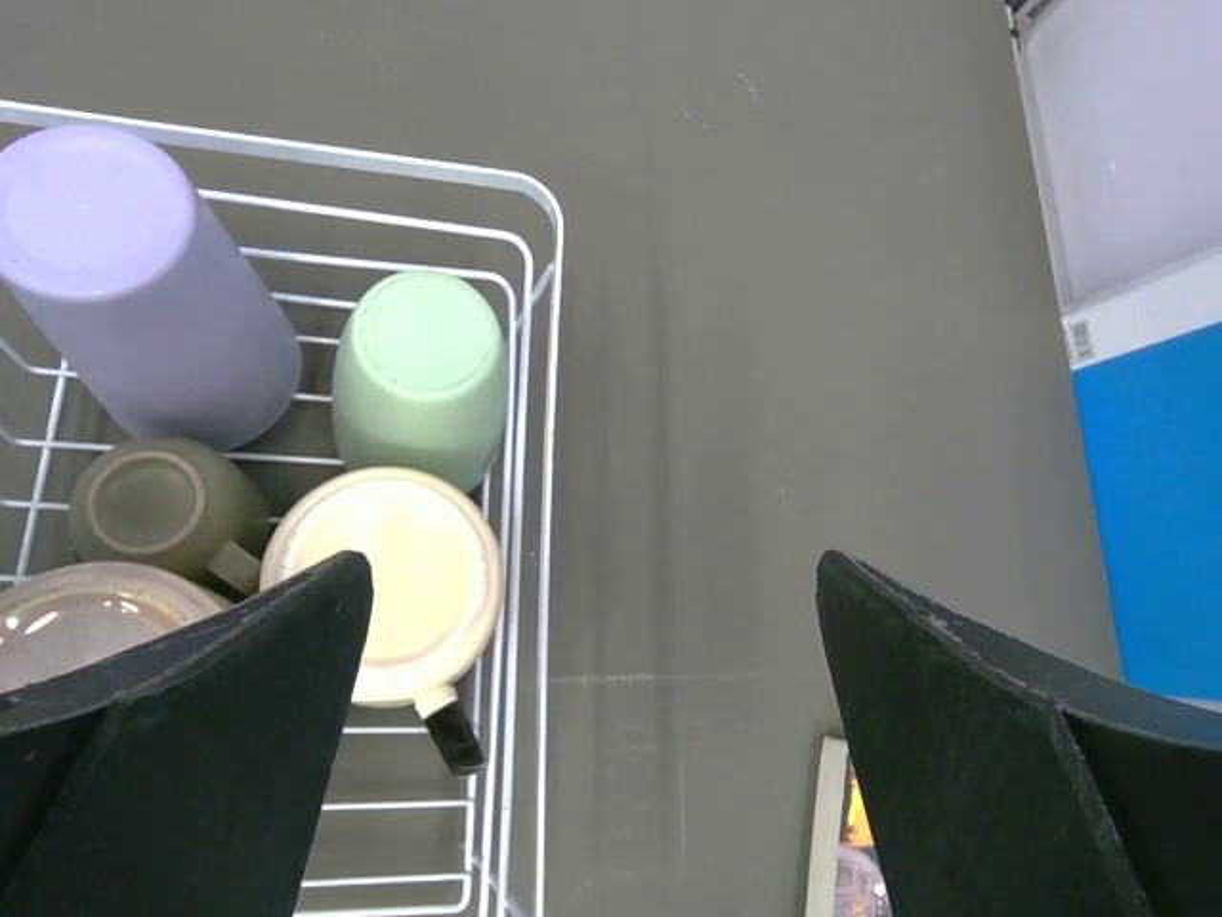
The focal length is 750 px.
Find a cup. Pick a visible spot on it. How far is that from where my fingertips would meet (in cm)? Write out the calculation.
Where the fingertips would meet: at (592, 566), depth: about 14.9 cm
Cup: at (422, 377), depth: about 27.7 cm
Forward = object depth - fingertip depth = 27.7 - 14.9 = 12.8 cm
Right of the fingertips: about -6.6 cm
Down from the fingertips: about -5.2 cm
Straight-line distance = sqrt(forward^2 + right^2 + down^2) = sqrt(12.8^2 + (-6.6)^2 + (-5.2)^2) = 15.3 cm
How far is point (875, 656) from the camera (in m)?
0.12
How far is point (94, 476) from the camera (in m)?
0.28
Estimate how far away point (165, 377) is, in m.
0.27
